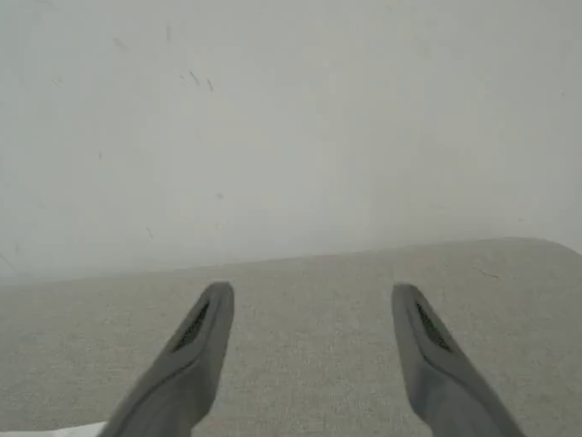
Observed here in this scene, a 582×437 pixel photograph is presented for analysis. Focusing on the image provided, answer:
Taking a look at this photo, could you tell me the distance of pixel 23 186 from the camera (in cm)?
65.1

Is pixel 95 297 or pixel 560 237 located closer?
pixel 95 297

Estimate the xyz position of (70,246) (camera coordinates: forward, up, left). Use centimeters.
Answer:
(69.1, -4.5, 35.5)

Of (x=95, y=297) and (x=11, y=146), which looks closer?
(x=95, y=297)

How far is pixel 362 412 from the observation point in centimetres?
27.7

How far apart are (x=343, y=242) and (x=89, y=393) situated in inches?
15.95

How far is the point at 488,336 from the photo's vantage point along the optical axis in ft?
1.091

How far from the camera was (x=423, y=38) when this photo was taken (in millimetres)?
508

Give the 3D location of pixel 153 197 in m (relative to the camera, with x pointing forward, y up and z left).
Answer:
(0.637, 0.030, 0.202)

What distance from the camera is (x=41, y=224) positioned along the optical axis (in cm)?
67.9

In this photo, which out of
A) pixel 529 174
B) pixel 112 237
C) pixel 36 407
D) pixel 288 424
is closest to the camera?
pixel 288 424

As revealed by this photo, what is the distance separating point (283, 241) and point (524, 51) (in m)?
0.397

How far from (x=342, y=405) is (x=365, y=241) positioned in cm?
36.8

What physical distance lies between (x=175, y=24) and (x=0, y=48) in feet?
0.759

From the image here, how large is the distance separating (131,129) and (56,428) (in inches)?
15.84

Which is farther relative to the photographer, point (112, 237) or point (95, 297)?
point (112, 237)

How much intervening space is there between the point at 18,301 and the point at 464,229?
0.601 m

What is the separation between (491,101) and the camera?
52.7cm

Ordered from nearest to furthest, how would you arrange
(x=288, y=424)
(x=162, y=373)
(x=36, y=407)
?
(x=162, y=373) → (x=288, y=424) → (x=36, y=407)

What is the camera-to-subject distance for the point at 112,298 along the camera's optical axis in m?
0.476

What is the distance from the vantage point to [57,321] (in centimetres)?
44.4

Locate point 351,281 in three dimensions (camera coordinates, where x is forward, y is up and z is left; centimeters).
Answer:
(43.6, -6.6, -6.4)

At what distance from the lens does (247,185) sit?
611 millimetres
